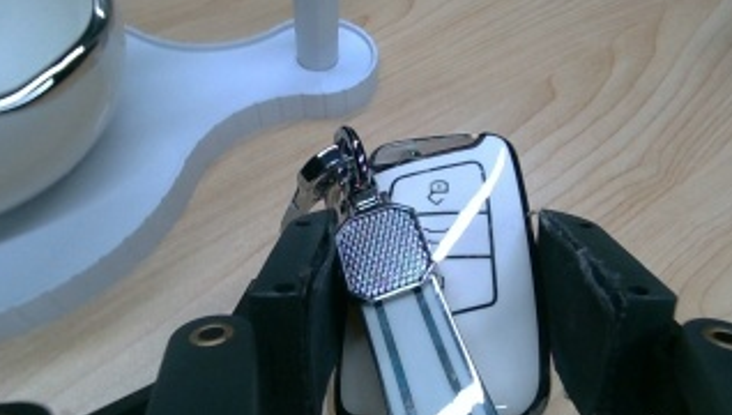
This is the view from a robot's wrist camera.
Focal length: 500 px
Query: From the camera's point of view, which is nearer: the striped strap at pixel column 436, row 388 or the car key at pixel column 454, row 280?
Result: The striped strap.
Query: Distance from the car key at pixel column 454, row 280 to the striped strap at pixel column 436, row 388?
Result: About 1.2 inches.
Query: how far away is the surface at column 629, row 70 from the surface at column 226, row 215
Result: About 8.8 inches.
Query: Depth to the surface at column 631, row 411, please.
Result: About 2.9 inches.
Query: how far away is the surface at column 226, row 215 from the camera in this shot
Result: About 8.1 inches.
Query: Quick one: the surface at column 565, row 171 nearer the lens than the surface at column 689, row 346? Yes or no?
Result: No.
